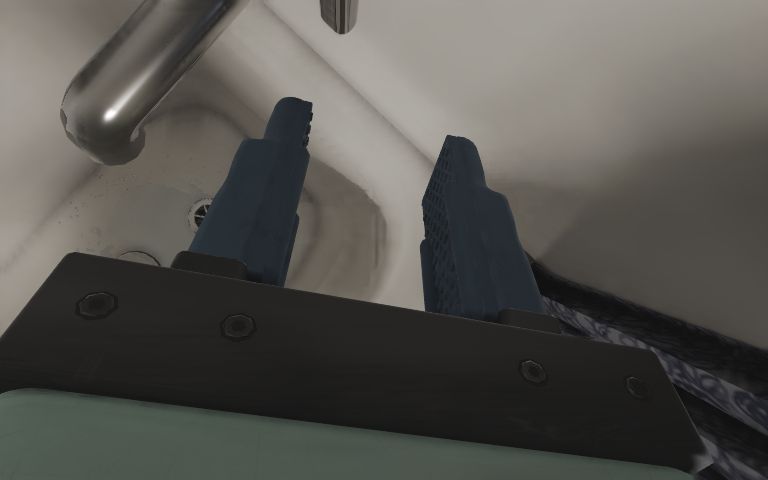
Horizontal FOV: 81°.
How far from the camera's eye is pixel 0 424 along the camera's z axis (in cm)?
4.5

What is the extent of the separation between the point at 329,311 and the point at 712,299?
0.235 metres

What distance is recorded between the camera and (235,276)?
0.255 feet

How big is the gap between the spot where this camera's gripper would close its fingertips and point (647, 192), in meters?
0.119

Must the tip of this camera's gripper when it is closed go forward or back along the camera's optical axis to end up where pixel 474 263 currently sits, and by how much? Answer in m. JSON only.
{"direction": "back", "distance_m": 0.051}

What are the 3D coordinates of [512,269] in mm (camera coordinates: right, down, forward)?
(28, 7, 100)

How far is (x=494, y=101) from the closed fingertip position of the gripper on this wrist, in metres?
0.102

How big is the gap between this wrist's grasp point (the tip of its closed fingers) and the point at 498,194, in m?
0.048

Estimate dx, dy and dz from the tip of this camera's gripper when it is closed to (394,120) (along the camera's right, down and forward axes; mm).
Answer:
(14, -81, 262)

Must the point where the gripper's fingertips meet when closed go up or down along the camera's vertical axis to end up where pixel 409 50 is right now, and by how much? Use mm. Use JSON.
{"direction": "up", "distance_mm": 77}

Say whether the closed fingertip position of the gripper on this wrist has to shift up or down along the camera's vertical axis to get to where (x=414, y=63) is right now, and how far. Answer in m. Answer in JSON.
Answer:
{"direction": "up", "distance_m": 0.074}

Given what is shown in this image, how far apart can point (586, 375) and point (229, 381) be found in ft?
0.172

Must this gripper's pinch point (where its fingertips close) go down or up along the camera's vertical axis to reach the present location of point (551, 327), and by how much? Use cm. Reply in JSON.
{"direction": "down", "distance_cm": 4.5}

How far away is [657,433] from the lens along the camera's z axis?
65mm

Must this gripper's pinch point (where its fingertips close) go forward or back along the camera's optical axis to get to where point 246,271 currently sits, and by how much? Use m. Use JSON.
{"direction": "back", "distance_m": 0.070}

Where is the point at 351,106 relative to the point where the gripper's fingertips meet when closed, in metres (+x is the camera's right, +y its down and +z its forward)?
(-0.027, -0.099, 0.277)

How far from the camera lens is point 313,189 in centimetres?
76.7

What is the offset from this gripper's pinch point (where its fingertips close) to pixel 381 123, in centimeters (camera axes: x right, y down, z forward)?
(0.2, -8.4, 28.2)

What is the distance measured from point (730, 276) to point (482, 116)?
139 mm

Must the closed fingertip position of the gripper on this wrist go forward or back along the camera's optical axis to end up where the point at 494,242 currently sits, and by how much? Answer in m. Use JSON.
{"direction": "back", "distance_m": 0.045}
